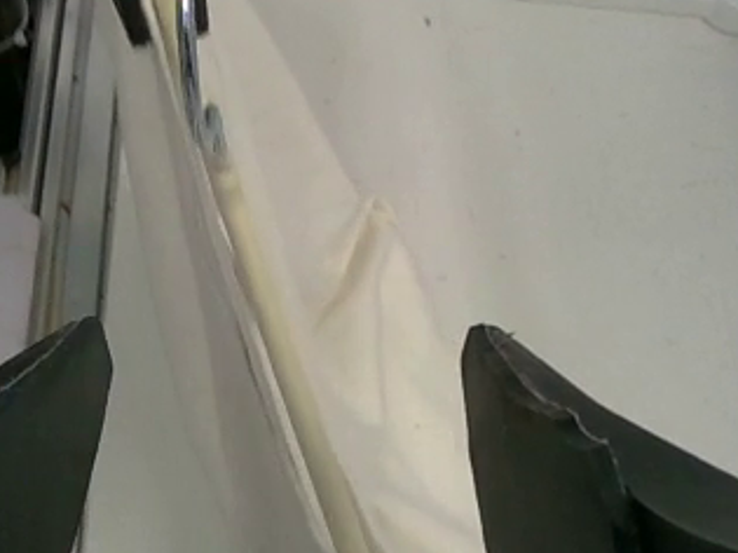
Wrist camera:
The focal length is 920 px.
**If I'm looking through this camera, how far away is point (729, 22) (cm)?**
approximately 69.4 centimetres

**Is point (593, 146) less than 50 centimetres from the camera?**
no

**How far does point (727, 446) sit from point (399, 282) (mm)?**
approximately 223 millimetres

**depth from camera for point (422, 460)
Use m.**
approximately 0.512 metres

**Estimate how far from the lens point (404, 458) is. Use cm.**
approximately 50.9 centimetres

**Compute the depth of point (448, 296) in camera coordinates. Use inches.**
approximately 22.7 inches

